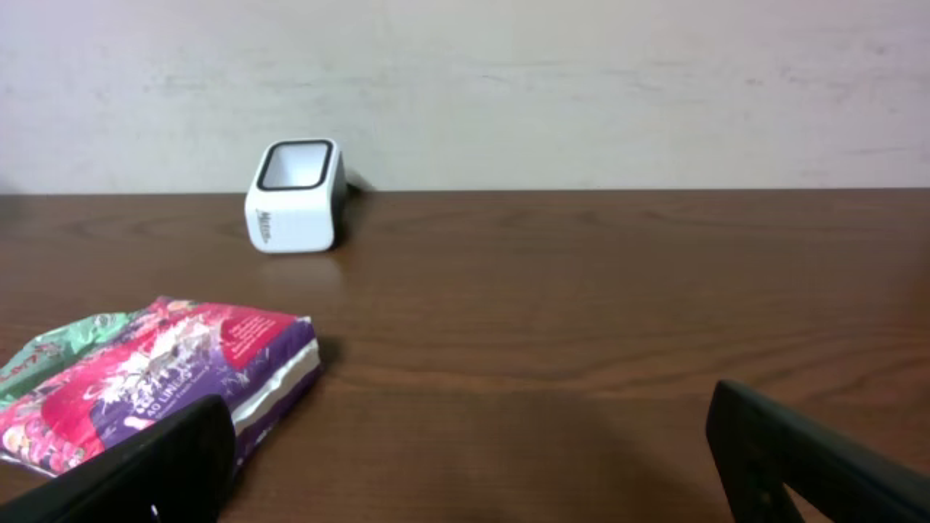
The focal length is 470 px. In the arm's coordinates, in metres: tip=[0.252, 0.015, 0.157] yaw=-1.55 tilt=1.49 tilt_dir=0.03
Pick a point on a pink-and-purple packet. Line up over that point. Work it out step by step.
Pink-and-purple packet: at (195, 349)
Going straight down, the gripper lands: below the picture
Error right in the picture ≈ -0.163 m
Error up in the picture ≈ 0.148 m
Picture right, in the arm's axes = (cos(yaw), sin(yaw)) = (cos(-1.55), sin(-1.55)) = (0.021, -1.000)
Picture up, in the arm's axes = (-sin(yaw), cos(yaw)) = (1.000, 0.021)
Move = error right × picture right + error up × picture up = -0.163 × (0.021, -1.000) + 0.148 × (1.000, 0.021) = (0.145, 0.166) m
Goal = tip + move = (0.252, 0.015) + (0.145, 0.166) = (0.397, 0.181) m
Distance to move = √(0.145² + 0.166²) = 0.220 m
Already lined up (within 0.02 m)? 0.220 ≥ 0.02, so no
